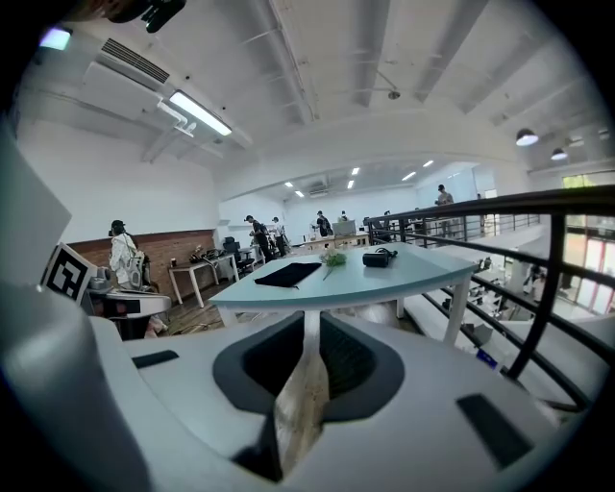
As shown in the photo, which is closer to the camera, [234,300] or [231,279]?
[234,300]

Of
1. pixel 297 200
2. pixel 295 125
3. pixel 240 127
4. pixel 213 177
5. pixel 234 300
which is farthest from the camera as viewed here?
pixel 297 200

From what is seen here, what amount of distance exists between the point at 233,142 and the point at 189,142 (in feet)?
3.350

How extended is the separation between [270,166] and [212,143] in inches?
59.44

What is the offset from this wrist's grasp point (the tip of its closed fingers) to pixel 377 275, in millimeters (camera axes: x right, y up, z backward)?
(290, -81, -465)

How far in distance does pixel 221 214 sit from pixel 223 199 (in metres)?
0.432

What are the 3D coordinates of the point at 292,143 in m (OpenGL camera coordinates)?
(-0.379, 2.228, -2.870)

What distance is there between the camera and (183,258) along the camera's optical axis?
245.7cm

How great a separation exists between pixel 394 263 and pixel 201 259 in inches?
112.97

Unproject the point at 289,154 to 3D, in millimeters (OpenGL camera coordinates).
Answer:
(-438, 1969, -2907)

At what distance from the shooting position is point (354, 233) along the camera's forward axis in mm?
2586

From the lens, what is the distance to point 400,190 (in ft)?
16.622

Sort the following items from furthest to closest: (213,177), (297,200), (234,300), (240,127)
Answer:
(297,200)
(213,177)
(240,127)
(234,300)

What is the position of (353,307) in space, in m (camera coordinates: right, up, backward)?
(0.503, -0.748, -1.565)

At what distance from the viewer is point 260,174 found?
10.064ft

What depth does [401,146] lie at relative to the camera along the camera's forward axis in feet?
8.125

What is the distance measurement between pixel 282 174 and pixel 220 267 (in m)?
2.831

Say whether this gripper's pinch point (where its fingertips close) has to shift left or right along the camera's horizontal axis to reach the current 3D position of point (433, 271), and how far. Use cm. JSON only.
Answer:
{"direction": "right", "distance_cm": 49.8}

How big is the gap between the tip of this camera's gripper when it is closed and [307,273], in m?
0.658

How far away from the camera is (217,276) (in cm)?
335.8

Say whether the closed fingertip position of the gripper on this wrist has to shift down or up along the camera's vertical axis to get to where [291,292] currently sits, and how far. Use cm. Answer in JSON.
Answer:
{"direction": "down", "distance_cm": 14.3}

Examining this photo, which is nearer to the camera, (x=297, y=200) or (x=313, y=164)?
(x=313, y=164)

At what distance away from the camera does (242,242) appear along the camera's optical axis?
4.469 m

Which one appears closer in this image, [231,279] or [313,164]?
[313,164]

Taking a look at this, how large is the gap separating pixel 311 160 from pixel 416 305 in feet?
9.991

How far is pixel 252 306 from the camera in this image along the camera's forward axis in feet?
1.781

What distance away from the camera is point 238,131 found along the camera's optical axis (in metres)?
2.393
